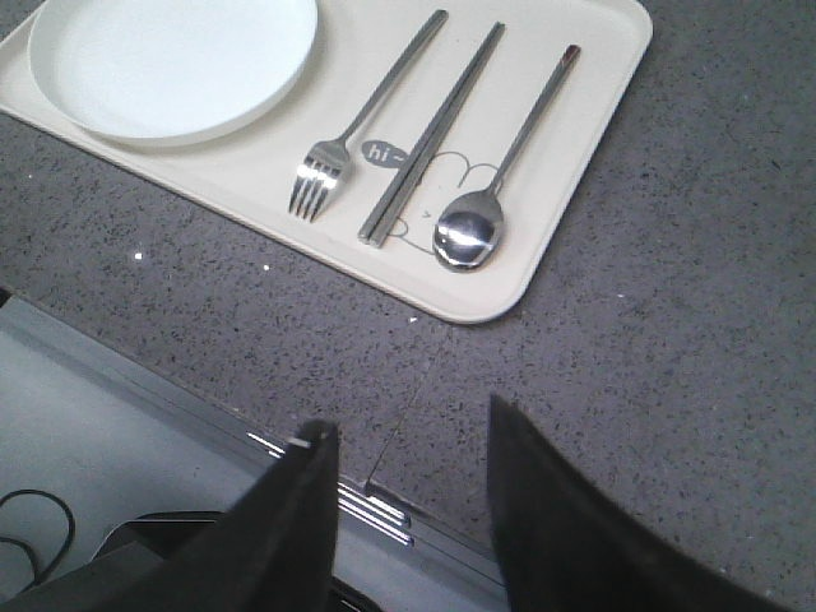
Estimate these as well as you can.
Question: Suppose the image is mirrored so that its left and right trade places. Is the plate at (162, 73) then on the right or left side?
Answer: right

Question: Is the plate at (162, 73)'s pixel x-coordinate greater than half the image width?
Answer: no

